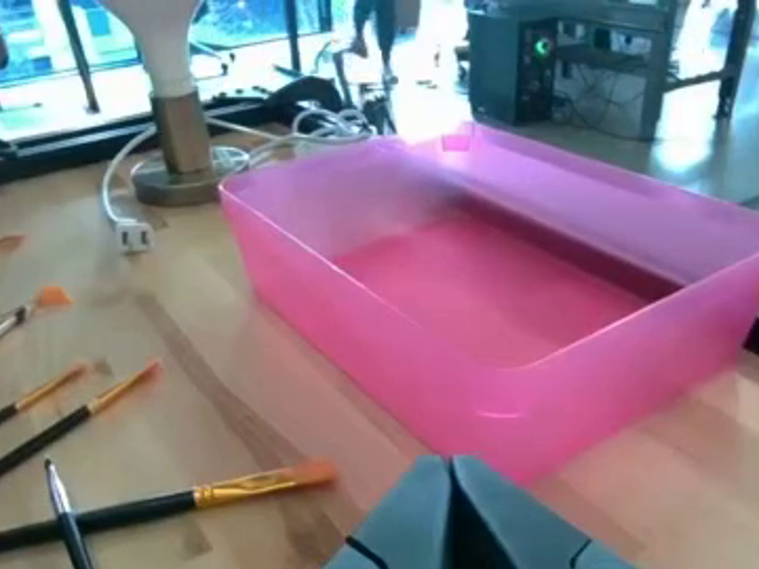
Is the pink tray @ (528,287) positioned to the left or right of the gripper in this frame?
Right!
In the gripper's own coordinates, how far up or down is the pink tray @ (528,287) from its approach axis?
In the gripper frame, the vertical correction needed to align with the pink tray @ (528,287) is 4.1 cm down.
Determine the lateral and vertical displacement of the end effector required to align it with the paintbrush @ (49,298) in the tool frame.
The in-plane displacement from the gripper axis to the paintbrush @ (49,298) amounts to 22.9 cm to the left and 5.1 cm down.
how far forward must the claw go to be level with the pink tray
Roughly 30.9 cm ahead of the tips.
